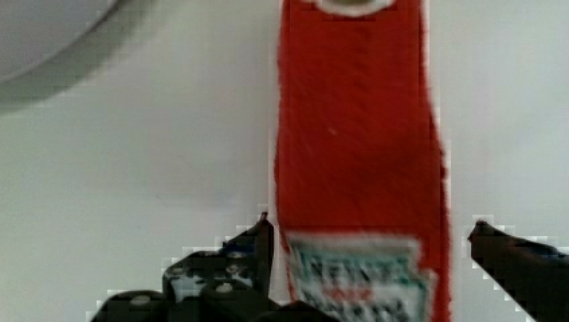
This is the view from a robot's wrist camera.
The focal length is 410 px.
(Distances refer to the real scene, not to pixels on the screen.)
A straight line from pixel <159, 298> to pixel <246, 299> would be 2 cm long.
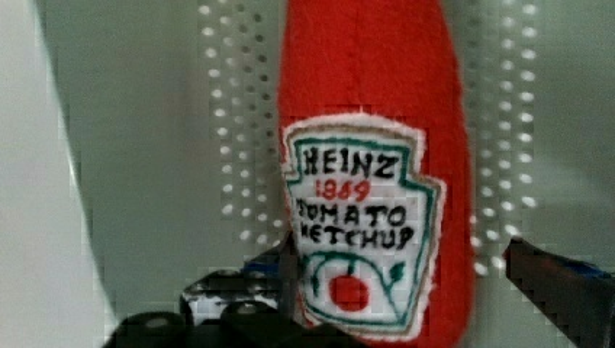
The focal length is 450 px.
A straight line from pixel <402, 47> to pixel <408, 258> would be 7 cm long.
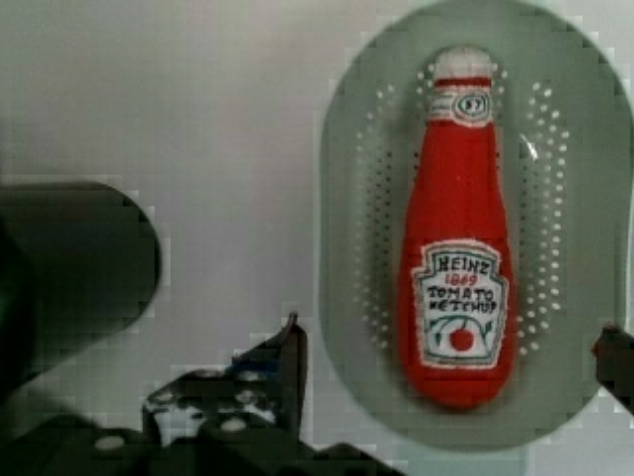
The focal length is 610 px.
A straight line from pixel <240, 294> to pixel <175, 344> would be 5 cm long.
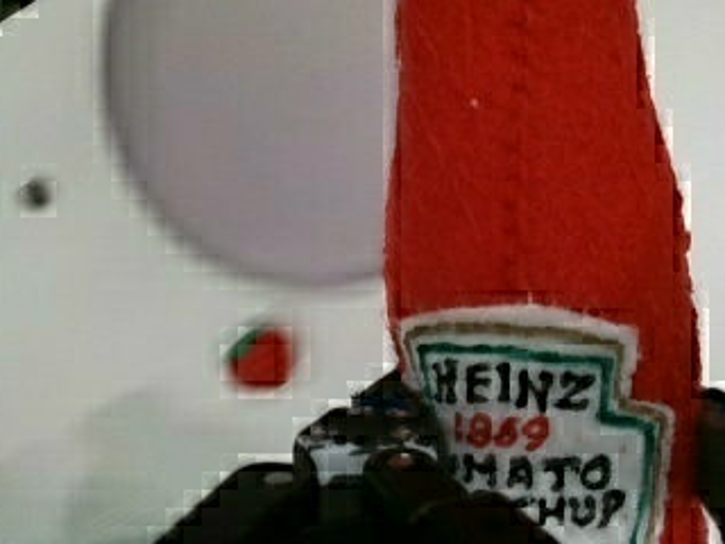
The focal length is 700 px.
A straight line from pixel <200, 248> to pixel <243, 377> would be 9 cm long.
